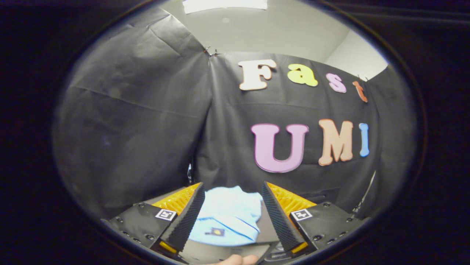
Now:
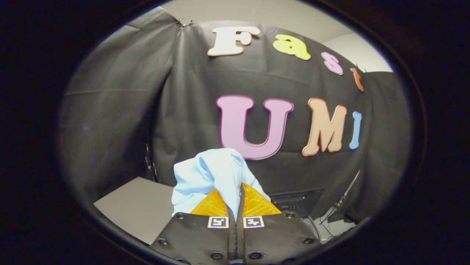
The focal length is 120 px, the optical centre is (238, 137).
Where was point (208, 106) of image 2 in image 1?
[243, 133]
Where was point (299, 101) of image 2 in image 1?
[312, 123]
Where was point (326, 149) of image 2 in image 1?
[339, 159]
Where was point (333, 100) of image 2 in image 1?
[339, 117]
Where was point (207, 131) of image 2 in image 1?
[243, 152]
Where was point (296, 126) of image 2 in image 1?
[312, 143]
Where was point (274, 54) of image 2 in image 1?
[290, 85]
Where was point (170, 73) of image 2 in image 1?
[211, 104]
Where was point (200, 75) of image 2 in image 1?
[235, 107]
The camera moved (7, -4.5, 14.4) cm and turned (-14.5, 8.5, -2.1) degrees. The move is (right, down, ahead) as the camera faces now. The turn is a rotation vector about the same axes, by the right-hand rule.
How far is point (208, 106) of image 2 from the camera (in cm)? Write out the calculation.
In image 1: (243, 133)
Lens distortion: too large to triangulate
Depth ~ 48.1 cm
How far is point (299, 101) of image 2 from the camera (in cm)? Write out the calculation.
In image 1: (312, 123)
Lens distortion: too large to triangulate
Depth ~ 45.7 cm
